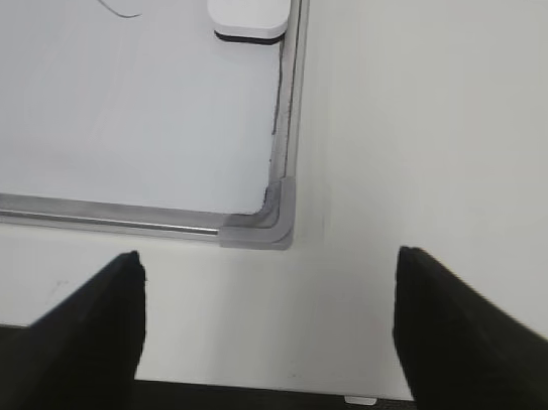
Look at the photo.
[INFO] nearest to cam (pixel (x=78, y=401)|pixel (x=290, y=142)): pixel (x=78, y=401)
[INFO] estimated depth of pixel (x=24, y=146) (centimeters): 34
[INFO] deeper object, pixel (x=480, y=44) vs pixel (x=153, y=352): pixel (x=480, y=44)
[INFO] camera depth of pixel (x=472, y=227) (centimeters): 33
